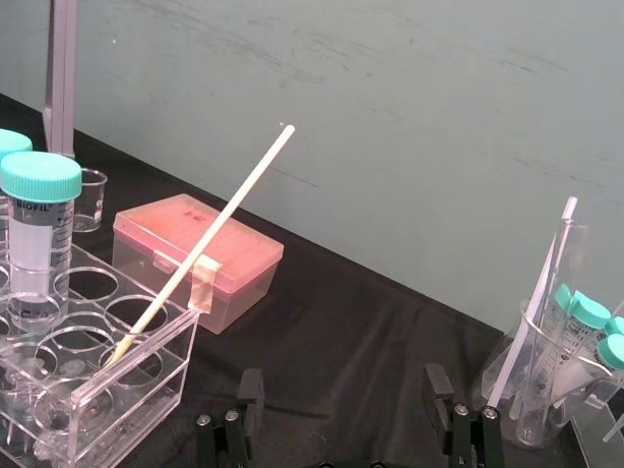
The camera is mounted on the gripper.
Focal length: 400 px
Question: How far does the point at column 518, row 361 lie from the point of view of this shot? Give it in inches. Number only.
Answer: 12.1

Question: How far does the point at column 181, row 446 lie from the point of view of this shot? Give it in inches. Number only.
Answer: 9.0

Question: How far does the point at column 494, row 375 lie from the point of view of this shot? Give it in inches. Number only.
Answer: 12.9

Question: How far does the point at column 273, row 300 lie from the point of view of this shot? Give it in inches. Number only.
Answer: 14.9

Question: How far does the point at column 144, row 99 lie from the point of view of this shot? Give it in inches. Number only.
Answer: 33.4

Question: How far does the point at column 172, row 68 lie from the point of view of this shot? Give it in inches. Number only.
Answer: 31.6

